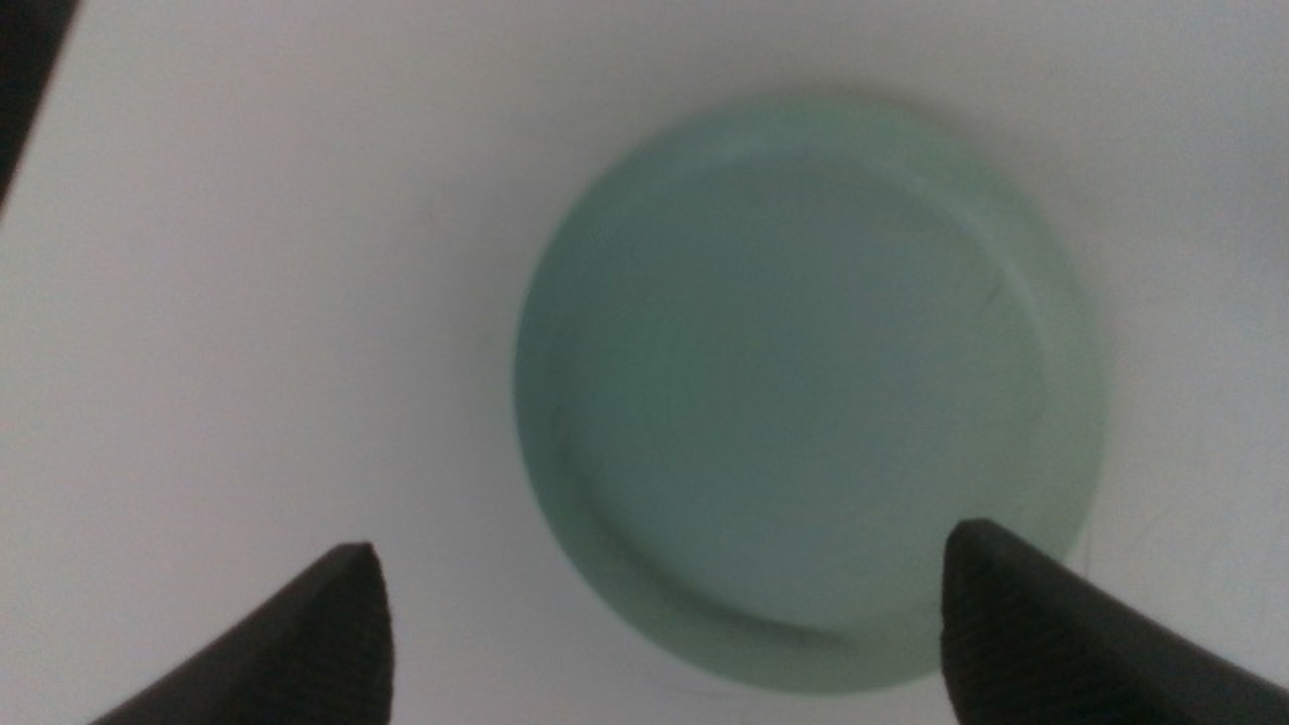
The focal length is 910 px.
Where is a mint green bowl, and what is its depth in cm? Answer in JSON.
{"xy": [812, 379], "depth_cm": 29.6}
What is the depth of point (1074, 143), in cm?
31.7
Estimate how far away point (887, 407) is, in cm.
29.7
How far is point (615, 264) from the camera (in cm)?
29.5
